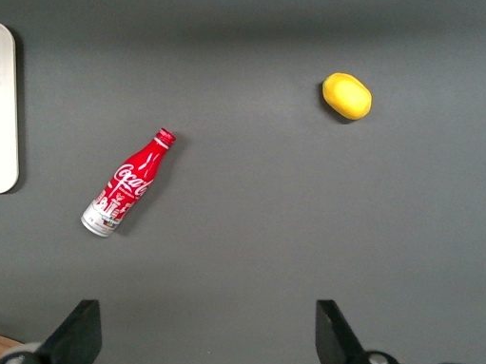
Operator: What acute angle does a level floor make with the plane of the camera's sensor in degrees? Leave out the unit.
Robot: 5
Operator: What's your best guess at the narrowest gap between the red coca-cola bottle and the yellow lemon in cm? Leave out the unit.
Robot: 23.8
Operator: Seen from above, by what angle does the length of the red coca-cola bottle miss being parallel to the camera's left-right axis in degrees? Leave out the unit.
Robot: 50
